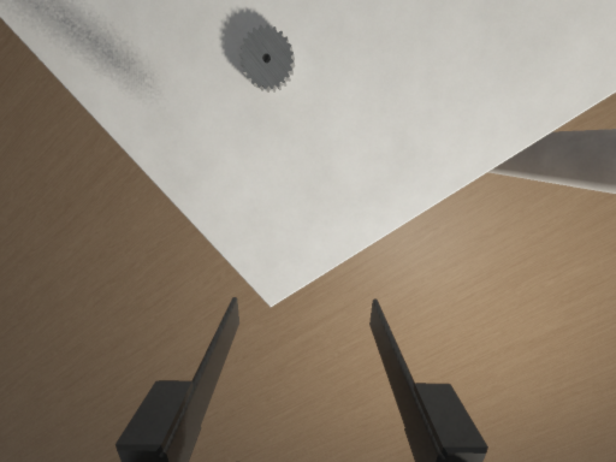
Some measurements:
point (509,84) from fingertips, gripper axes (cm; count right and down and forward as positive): (18.8, -14.7, 13.3)
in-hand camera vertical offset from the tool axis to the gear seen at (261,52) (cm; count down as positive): -16.8
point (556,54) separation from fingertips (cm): 30.9
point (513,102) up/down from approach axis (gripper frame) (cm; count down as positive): -13.2
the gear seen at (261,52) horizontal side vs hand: left
